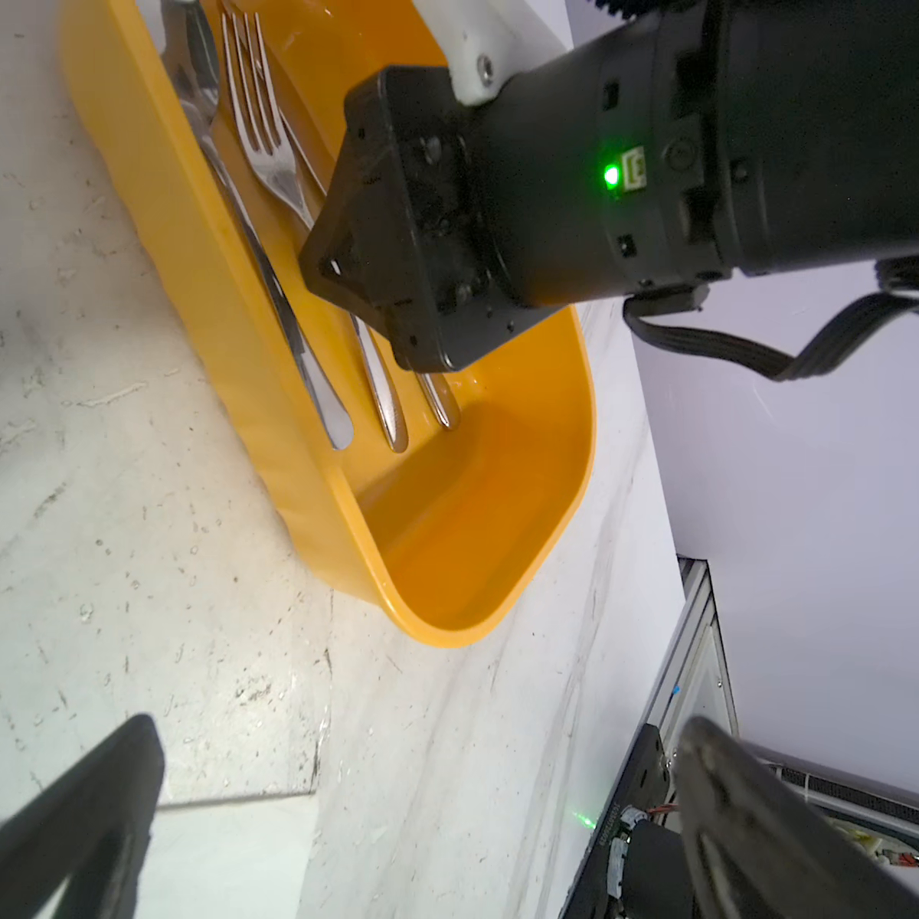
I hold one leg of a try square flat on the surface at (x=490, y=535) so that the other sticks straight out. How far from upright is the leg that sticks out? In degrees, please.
about 79°
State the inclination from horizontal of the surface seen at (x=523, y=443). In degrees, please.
about 75°
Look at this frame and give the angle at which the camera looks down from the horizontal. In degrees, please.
about 40°
